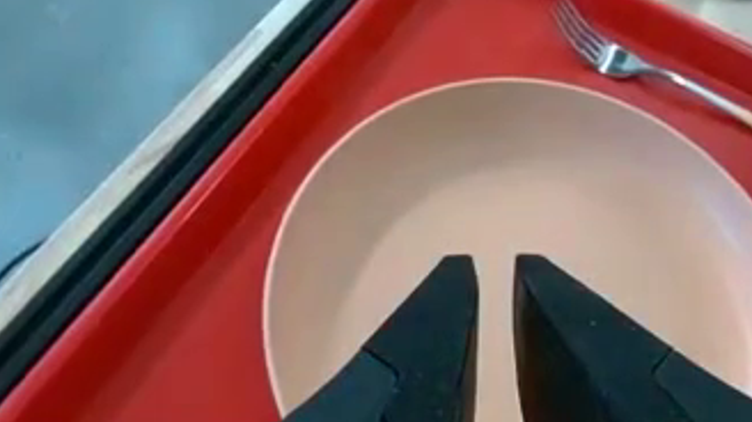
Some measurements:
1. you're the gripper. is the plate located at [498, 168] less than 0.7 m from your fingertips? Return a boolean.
true
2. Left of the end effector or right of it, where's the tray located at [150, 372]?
left
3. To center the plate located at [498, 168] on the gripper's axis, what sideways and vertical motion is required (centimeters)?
right: 2.4 cm and down: 8.6 cm
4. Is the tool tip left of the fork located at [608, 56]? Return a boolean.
true
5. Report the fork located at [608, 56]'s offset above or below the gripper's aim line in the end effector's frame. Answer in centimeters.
down: 4.0 cm
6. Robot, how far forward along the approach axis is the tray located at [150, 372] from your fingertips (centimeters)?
18.3 cm
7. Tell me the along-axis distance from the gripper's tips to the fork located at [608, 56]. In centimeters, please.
36.1 cm
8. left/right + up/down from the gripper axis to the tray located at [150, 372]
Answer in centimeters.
left: 13.8 cm and down: 14.7 cm
